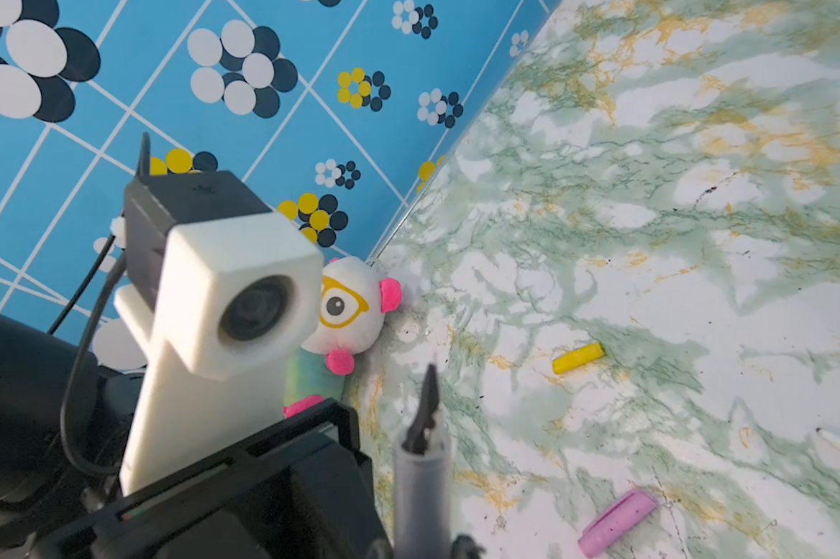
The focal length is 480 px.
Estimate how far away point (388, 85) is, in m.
0.61
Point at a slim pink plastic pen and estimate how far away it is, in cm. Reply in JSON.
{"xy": [423, 463], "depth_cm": 8.2}
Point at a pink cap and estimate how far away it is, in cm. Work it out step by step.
Position in the image: (634, 506)
Endpoints: (582, 550), (649, 494)
Size in the image = √((649 − 582)² + (550 − 494)²) = 87 px
True size ≈ 5.5 cm
Distance = focal length × true size / size in the image = 480 × 5.5 / 87 = 30.3 cm
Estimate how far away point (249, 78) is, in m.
0.54
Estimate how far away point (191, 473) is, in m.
0.14
